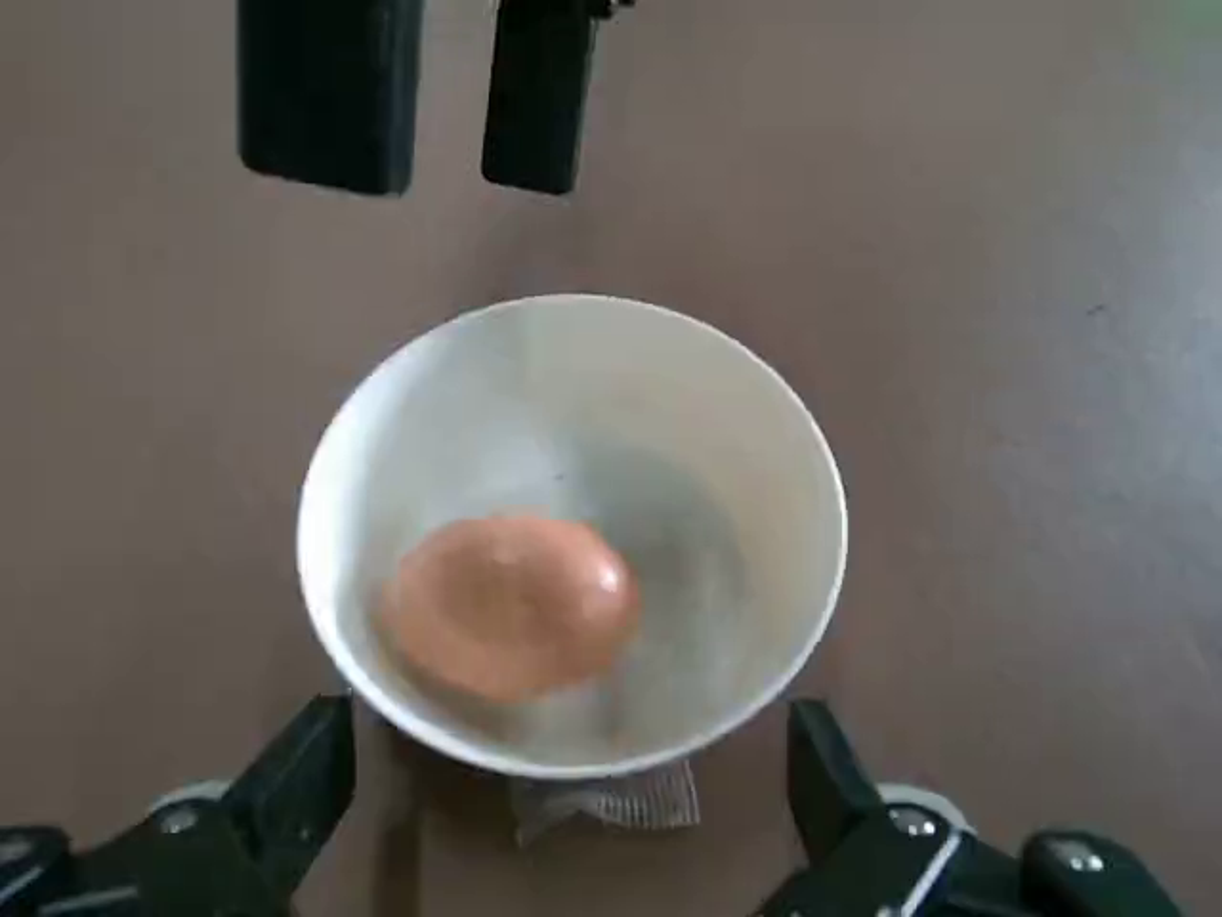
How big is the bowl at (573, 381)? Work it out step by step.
Physical span ≈ 11.2 cm
Edges: (411, 738), (747, 348)
Span in pixels = √((747 − 411)² + (738 − 348)²) = 515 px
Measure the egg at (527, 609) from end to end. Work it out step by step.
Physical span ≈ 6.0 cm
Edges: (377, 609), (640, 609)
Span in pixels = 640 − 377 = 263 px
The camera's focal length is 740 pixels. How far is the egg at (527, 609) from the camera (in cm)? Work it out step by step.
Distance = focal length × physical span ÷ span in pixels = 740 × 6.0 ÷ 263 = 16.9 cm
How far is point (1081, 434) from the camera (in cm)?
22.8
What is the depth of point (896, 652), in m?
0.191
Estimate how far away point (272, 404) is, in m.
0.223
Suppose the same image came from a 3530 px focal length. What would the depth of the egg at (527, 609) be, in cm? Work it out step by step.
Distance = focal length × physical span ÷ span in pixels = 3530 × 6.0 ÷ 263 = 80.5 cm
